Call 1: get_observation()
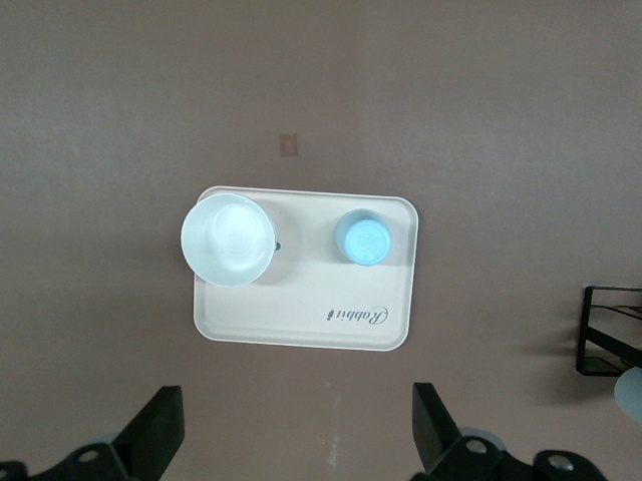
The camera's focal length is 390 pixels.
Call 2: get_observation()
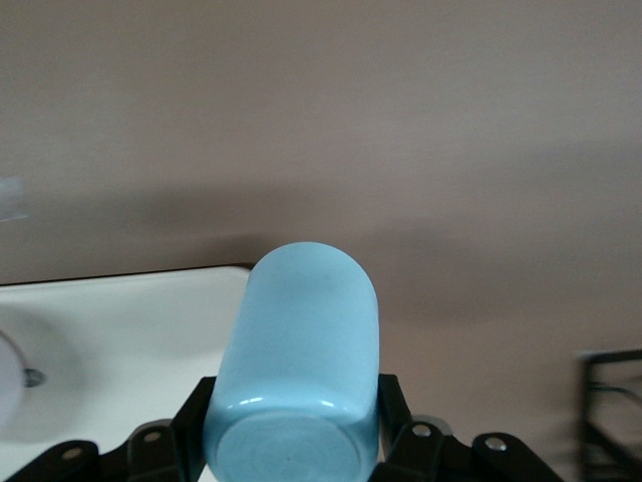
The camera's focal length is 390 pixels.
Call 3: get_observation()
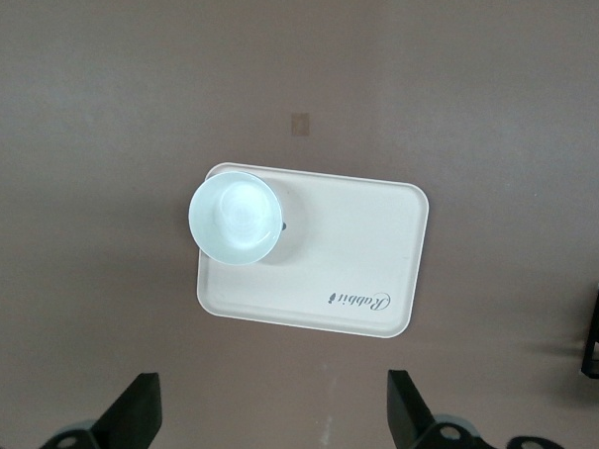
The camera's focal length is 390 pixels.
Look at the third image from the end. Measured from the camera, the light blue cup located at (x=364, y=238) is 0.447 metres away.
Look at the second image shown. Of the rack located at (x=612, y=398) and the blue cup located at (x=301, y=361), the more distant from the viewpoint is the rack.
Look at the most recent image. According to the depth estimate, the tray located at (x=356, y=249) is 0.535 metres from the camera.
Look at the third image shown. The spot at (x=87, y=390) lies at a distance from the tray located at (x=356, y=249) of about 0.477 metres.
